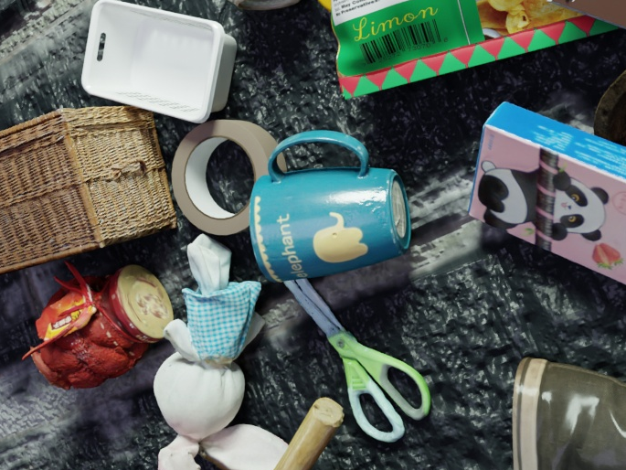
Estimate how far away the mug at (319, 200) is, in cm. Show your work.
Opposite edges: (248, 206), (409, 207)
Physical size ≈ 11.9 cm
Apparent size = √((409 - 248)² + (207 - 206)²) = 161 px
Focal length ≈ 840 px
Distance = focal length · physical size / apparent size = 840 · 11.9 / 161 = 62.1 cm
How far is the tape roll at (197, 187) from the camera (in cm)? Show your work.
Opposite edges: (224, 119), (224, 235)
Physical size ≈ 9.6 cm
Apparent size = 235 - 119 = 116 px
Distance = focal length · physical size / apparent size = 840 · 9.6 / 116 = 69.5 cm
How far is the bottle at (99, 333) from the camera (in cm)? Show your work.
Opposite edges: (36, 320), (173, 319)
Physical size ≈ 11.7 cm
Apparent size = √((173 - 36)² + (320 - 319)²) = 137 px
Distance = focal length · physical size / apparent size = 840 · 11.7 / 137 = 71.7 cm
